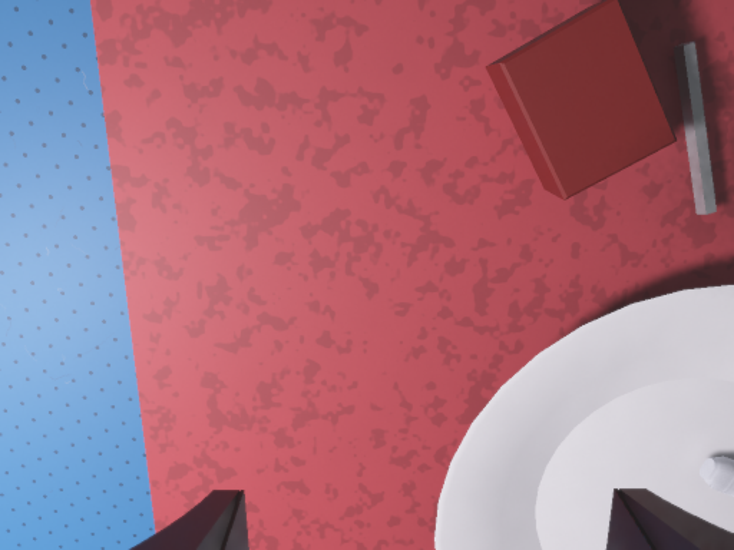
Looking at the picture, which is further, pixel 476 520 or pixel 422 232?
pixel 476 520

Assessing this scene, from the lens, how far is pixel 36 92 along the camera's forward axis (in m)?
0.226

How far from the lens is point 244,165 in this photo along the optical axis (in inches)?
9.16

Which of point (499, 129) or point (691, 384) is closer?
point (499, 129)

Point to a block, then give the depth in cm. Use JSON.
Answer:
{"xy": [582, 100], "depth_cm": 19.6}

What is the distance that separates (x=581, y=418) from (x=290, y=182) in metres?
0.160

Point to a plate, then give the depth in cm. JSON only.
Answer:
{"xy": [599, 430], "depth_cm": 25.9}

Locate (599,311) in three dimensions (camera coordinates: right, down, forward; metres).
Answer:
(0.097, 0.015, 0.248)

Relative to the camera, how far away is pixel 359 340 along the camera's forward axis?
0.831 ft

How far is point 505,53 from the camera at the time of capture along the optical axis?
219mm

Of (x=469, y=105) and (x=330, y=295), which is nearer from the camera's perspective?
(x=469, y=105)

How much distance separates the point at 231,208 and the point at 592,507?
20.9cm

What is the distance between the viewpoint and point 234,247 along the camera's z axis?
0.242 m

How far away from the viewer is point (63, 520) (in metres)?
0.283

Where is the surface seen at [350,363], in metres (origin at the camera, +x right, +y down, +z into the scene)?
(-0.007, 0.038, 0.256)

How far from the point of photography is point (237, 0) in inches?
8.49

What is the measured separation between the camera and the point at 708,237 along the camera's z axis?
9.36 inches

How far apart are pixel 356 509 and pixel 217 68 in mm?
203

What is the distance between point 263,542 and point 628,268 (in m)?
0.209
